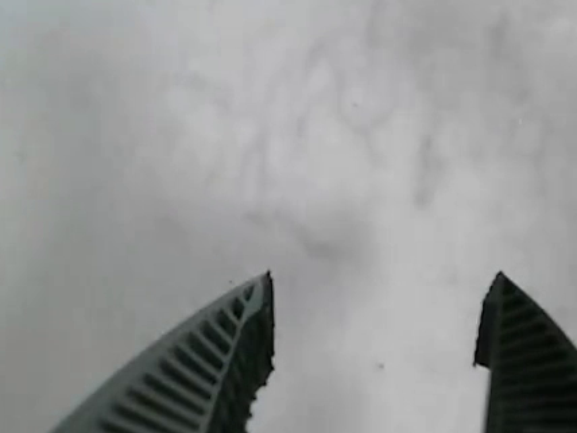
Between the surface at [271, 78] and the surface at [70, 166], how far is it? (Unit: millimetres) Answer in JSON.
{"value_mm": 61}
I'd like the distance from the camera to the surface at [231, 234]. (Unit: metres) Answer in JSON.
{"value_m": 0.162}
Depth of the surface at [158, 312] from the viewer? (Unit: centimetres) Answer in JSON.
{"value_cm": 16.3}
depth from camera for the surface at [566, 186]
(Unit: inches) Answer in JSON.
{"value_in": 5.9}
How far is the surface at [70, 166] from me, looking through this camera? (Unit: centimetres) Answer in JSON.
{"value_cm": 17.1}
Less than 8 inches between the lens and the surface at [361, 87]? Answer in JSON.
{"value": true}
